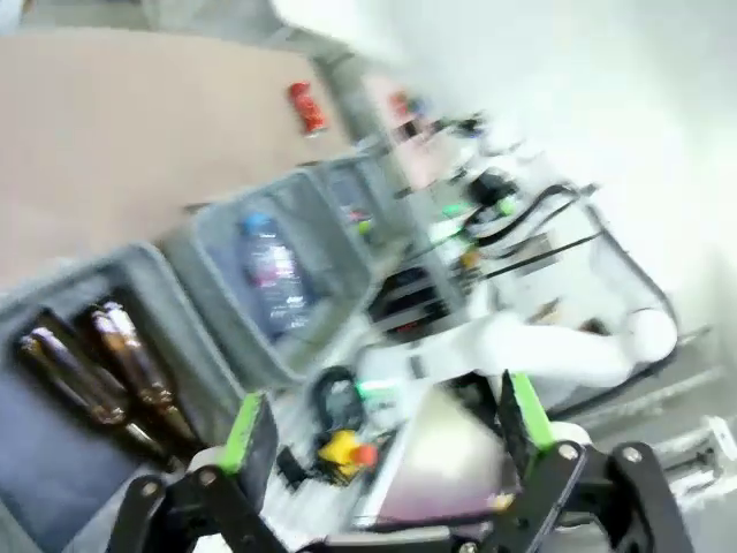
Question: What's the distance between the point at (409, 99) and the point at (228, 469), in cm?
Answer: 271.8 cm

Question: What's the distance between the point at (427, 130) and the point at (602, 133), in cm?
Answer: 153.2 cm

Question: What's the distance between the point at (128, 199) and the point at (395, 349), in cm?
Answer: 71.1 cm

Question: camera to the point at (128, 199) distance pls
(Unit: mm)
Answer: 425 mm

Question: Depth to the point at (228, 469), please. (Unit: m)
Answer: 0.099 m

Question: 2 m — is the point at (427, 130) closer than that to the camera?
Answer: no

